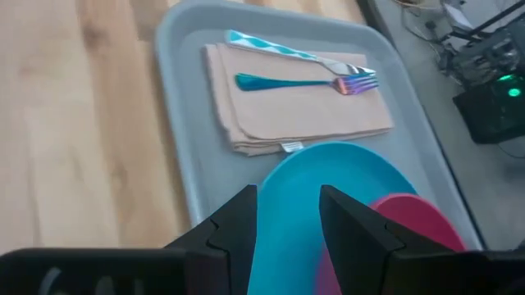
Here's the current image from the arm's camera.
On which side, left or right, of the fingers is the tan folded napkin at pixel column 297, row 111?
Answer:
right
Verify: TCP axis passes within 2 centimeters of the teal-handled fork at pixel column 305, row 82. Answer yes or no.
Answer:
No
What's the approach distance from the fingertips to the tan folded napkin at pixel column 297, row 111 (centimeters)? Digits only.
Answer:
18.7
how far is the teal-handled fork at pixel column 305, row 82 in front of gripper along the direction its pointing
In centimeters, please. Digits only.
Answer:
22.2
